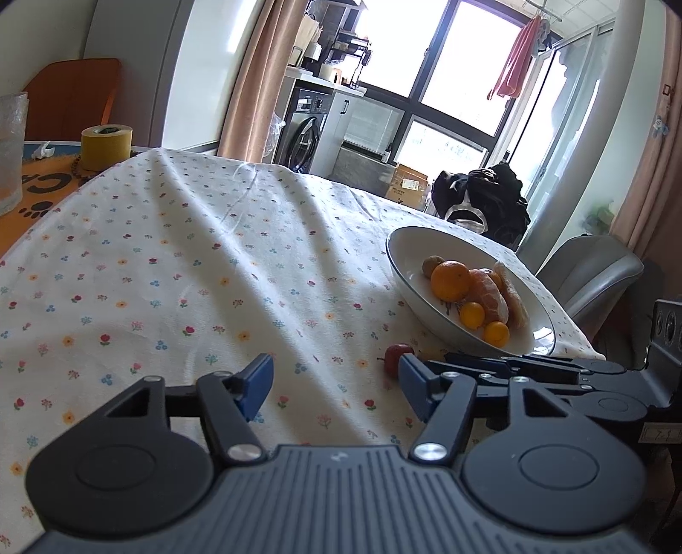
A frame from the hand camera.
I want to know how far the spot at [427, 269] is from the camera.
Options: 0.2 m | 0.3 m
0.3 m
Estimate depth: the spot at [389, 305].
Options: 0.2 m | 0.3 m
0.3 m
Identify the one closer to the camera: the spot at [213, 74] or the spot at [395, 192].
Options: the spot at [395, 192] | the spot at [213, 74]
the spot at [213, 74]
Given 2.8 m, is the spot at [531, 183] nearer the camera than that?
Options: No | Yes
Yes
Please report the distance between the lens and the spot at [525, 61].
Options: 1.5 m | 2.2 m
1.5 m
